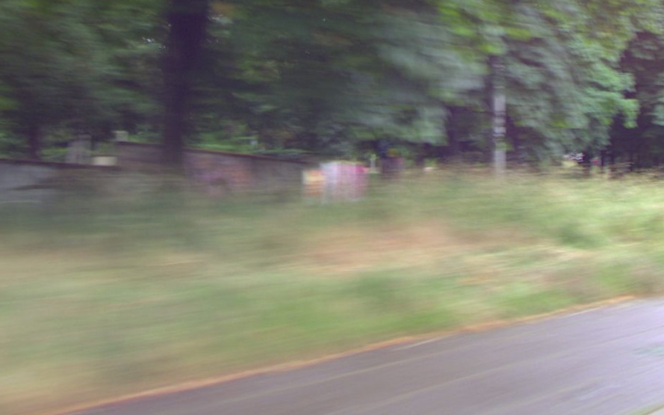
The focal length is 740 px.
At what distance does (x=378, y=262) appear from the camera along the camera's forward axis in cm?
743

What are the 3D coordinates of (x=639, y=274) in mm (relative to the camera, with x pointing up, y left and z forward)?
(-670, -3263, 8101)

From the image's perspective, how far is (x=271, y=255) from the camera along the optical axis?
22.6ft

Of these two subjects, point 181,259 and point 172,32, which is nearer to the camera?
point 181,259

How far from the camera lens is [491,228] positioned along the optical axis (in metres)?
9.08

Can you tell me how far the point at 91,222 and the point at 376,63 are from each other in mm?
3423

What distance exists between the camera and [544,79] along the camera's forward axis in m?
17.9

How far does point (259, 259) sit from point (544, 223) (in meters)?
4.49

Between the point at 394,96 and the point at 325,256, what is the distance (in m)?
1.71

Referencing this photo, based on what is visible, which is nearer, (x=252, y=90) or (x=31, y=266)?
(x=31, y=266)

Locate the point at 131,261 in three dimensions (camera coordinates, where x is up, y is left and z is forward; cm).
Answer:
(-43, 169, 622)

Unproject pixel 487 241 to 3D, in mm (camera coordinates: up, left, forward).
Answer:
(-376, -1839, 8967)

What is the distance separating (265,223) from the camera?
25.2 ft

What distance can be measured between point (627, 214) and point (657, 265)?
2114 mm

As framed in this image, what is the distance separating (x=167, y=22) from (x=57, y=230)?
5.59 m

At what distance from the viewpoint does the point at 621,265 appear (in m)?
8.07

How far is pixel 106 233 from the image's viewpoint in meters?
6.74

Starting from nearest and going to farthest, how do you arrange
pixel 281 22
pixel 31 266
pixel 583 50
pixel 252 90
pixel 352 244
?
pixel 31 266
pixel 281 22
pixel 352 244
pixel 252 90
pixel 583 50

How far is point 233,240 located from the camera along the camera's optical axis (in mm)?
6823

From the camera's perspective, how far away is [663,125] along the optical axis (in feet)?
115

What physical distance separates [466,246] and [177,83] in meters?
5.35

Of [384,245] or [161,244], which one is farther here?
[384,245]

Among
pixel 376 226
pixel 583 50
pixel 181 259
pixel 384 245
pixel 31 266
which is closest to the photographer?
pixel 31 266
